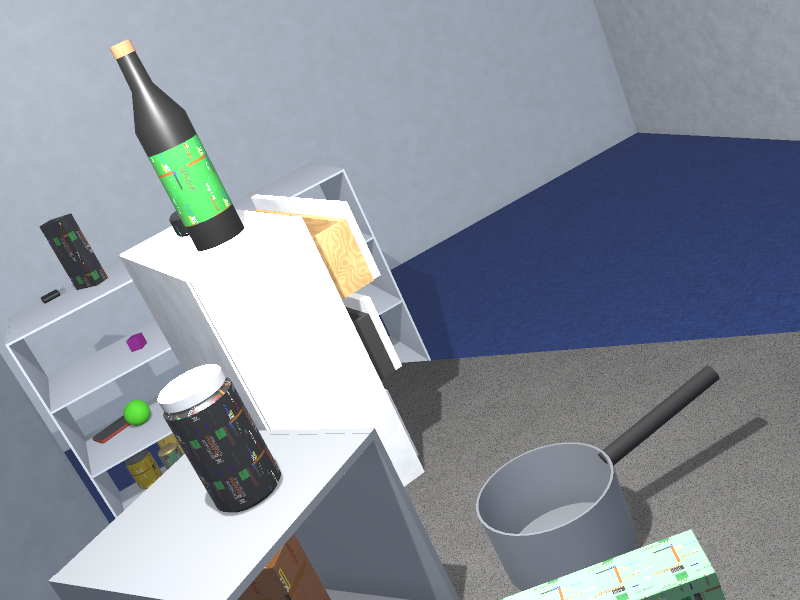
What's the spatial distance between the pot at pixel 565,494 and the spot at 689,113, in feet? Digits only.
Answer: 12.0
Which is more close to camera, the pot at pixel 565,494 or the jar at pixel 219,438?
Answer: jar
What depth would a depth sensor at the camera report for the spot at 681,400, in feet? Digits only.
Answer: 3.7
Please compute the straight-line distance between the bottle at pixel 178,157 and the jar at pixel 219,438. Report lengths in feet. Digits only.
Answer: 1.6
